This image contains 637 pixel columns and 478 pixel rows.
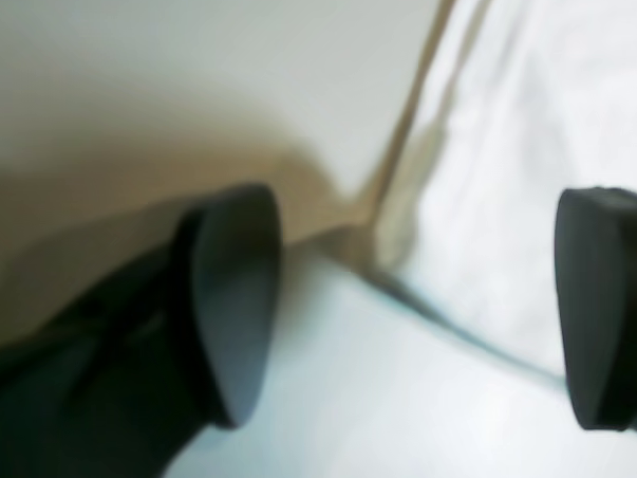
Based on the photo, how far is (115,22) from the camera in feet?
0.412

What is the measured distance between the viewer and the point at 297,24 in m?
0.141

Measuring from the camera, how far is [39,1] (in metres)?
0.122

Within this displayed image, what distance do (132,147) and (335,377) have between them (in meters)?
0.067

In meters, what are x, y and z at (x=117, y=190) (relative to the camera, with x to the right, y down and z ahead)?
(-0.038, -0.009, 0.123)

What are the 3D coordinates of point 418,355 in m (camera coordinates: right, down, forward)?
(0.027, 0.031, 0.148)

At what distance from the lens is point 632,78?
0.666ft

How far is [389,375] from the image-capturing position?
144 millimetres

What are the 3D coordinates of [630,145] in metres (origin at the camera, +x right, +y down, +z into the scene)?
(0.116, -0.035, 0.198)

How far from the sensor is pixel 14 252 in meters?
0.115

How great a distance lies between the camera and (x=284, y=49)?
5.49 inches

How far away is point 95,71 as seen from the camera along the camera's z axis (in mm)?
123

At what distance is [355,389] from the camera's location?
0.459 feet

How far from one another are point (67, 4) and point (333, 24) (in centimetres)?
5.7
